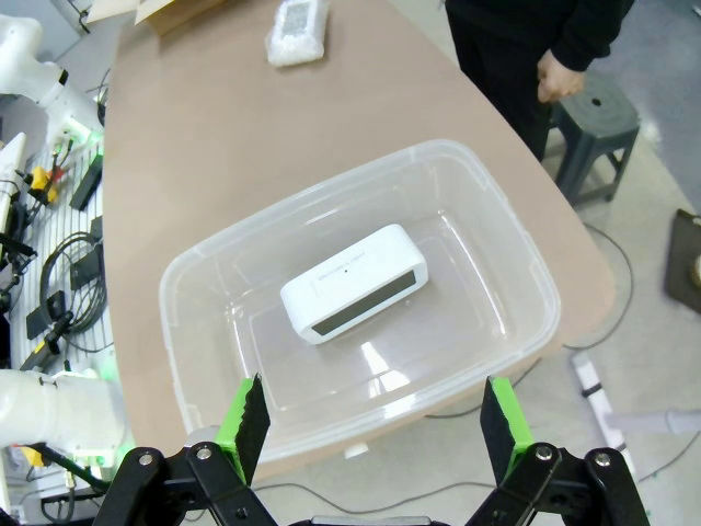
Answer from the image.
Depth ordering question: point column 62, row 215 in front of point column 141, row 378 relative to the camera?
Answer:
No
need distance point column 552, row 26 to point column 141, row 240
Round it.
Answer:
72 cm
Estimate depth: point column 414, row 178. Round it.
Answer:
38 cm
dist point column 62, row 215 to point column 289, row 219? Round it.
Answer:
81 cm
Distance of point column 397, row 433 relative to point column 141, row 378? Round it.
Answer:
94 cm
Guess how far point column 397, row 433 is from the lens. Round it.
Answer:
120 cm
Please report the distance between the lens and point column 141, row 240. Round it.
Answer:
52 cm
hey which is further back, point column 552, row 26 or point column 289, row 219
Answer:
Point column 552, row 26
